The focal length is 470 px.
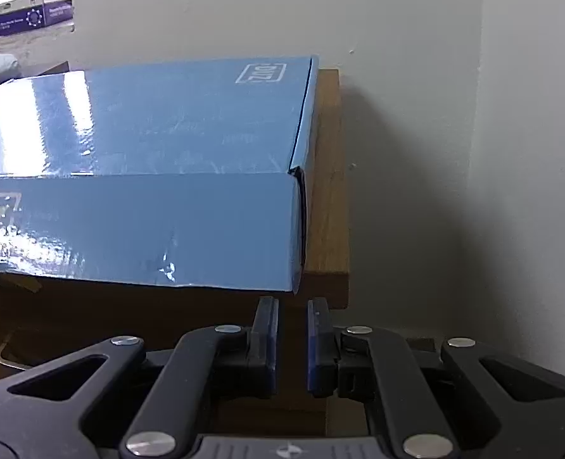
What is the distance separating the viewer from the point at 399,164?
0.646 meters

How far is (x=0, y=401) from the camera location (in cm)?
6.1

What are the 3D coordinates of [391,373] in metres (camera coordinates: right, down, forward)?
(0.019, 0.025, 0.077)

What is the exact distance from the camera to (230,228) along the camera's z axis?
190 mm

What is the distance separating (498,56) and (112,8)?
1.711 ft

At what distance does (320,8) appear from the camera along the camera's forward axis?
54.6 cm

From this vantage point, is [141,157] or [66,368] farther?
[141,157]

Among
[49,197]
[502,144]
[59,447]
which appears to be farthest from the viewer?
[502,144]

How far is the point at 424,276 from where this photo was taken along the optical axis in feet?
2.433

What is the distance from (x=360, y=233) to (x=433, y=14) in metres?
0.346

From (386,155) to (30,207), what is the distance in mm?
523

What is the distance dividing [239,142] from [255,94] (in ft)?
0.313

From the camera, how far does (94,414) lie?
6.5 cm

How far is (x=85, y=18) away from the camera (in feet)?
1.978

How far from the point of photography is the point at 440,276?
0.733 metres

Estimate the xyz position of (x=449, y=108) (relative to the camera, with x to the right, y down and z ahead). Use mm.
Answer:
(224, -161, 586)

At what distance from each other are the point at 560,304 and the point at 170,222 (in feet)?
1.067

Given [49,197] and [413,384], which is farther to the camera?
[49,197]

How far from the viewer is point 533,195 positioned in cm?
40.0

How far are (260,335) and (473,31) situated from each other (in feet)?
1.827

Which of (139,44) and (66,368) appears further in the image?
(139,44)

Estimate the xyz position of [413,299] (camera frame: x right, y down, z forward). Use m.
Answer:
(0.221, 0.122, 0.772)

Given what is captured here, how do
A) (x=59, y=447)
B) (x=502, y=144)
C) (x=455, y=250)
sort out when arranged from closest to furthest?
(x=59, y=447)
(x=502, y=144)
(x=455, y=250)
